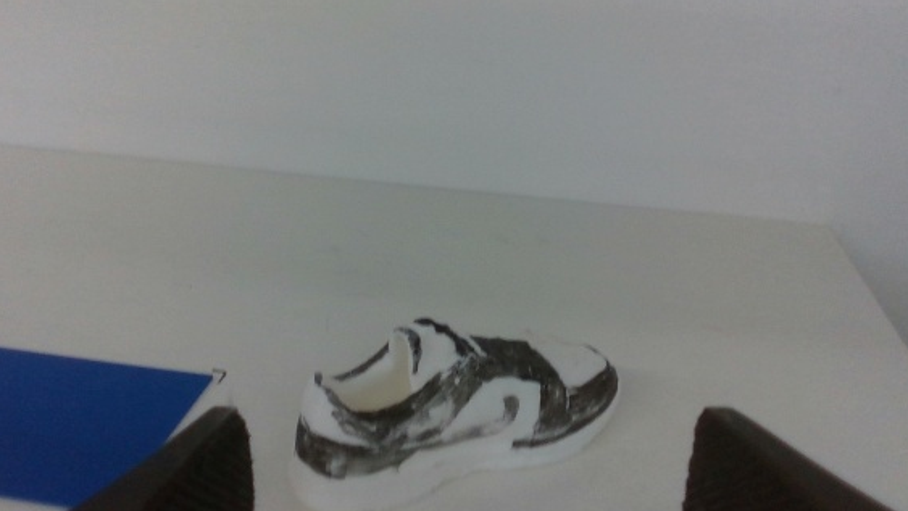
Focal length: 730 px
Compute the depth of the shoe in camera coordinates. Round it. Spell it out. Thirty-three centimetres.
